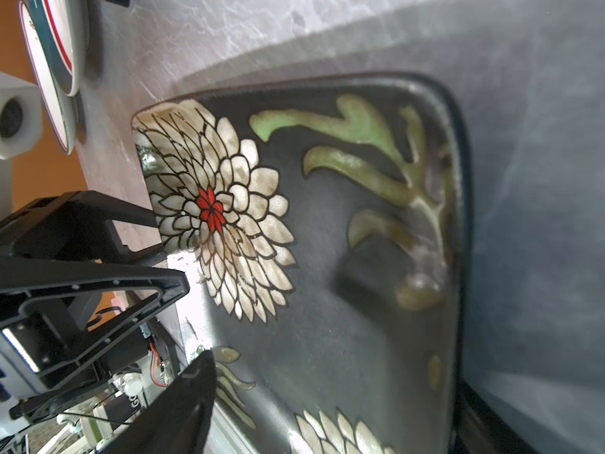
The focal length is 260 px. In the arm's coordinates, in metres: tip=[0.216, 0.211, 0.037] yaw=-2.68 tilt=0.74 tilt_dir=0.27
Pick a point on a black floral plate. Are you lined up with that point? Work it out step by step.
Black floral plate: pixel (307, 181)
Spot straight below the gripper: (347, 330)
Offset right in the image ≈ -0.021 m
Offset up in the image ≈ 0.056 m
Image right, in the arm's axes = (cos(yaw), sin(yaw)) = (cos(-2.68), sin(-2.68)) = (-0.895, -0.445)
Image up, in the arm's axes = (-sin(yaw), cos(yaw)) = (0.445, -0.895)
Move = offset right × image right + offset up × image up = -0.021 × (-0.895, -0.445) + 0.056 × (0.445, -0.895) = (0.044, -0.041) m
Target = tip + move = (0.216, 0.211) + (0.044, -0.041) = (0.260, 0.170) m
Length of the move = √(0.044² + (-0.041)²) = 0.060 m
Lined up (within 0.02 m)? 0.060 ≥ 0.02, so no
